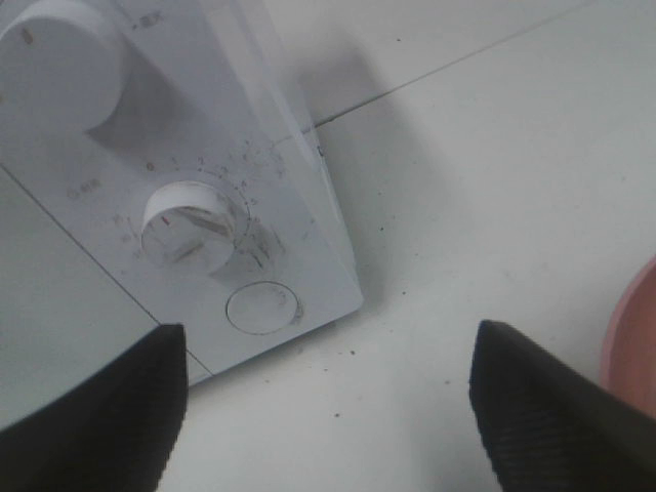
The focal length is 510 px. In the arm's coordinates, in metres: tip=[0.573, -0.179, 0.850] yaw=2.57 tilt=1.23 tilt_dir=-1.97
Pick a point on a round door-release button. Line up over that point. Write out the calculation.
Round door-release button: at (263, 305)
Where the gripper would land: below the image
Gap right in the image ≈ -0.068 m
Gap up in the image ≈ 0.093 m
Image right, in the arm's axes = (cos(yaw), sin(yaw)) = (cos(2.57), sin(2.57)) = (-0.841, 0.541)
Image up, in the arm's axes = (-sin(yaw), cos(yaw)) = (-0.541, -0.841)
Move = gap right × image right + gap up × image up = -0.068 × (-0.841, 0.541) + 0.093 × (-0.541, -0.841) = (0.007, -0.115) m
Goal = tip + move = (0.573, -0.179) + (0.007, -0.115) = (0.580, -0.294) m
Distance to move = √(0.007² + (-0.115)²) = 0.115 m
Already lined up (within 0.02 m)? 0.115 ≥ 0.02, so no
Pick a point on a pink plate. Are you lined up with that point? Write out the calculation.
Pink plate: at (634, 339)
Where the gripper would land: below the image
Gap right in the image ≈ 0.080 m
Gap up in the image ≈ 0.044 m
Image right, in the arm's axes = (cos(yaw), sin(yaw)) = (cos(2.57), sin(2.57)) = (-0.841, 0.541)
Image up, in the arm's axes = (-sin(yaw), cos(yaw)) = (-0.541, -0.841)
Move = gap right × image right + gap up × image up = 0.080 × (-0.841, 0.541) + 0.044 × (-0.541, -0.841) = (-0.091, 0.006) m
Goal = tip + move = (0.573, -0.179) + (-0.091, 0.006) = (0.482, -0.173) m
Distance to move = √((-0.091)² + 0.006²) = 0.091 m
Lined up (within 0.02 m)? 0.091 ≥ 0.02, so no
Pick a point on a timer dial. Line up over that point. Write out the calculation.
Timer dial: at (190, 227)
Where the gripper would land: below the image
Gap right in the image ≈ -0.061 m
Gap up in the image ≈ 0.081 m
Image right, in the arm's axes = (cos(yaw), sin(yaw)) = (cos(2.57), sin(2.57)) = (-0.841, 0.541)
Image up, in the arm's axes = (-sin(yaw), cos(yaw)) = (-0.541, -0.841)
Move = gap right × image right + gap up × image up = -0.061 × (-0.841, 0.541) + 0.081 × (-0.541, -0.841) = (0.007, -0.101) m
Goal = tip + move = (0.573, -0.179) + (0.007, -0.101) = (0.580, -0.280) m
Distance to move = √(0.007² + (-0.101)²) = 0.101 m
Already lined up (within 0.02 m)? 0.101 ≥ 0.02, so no
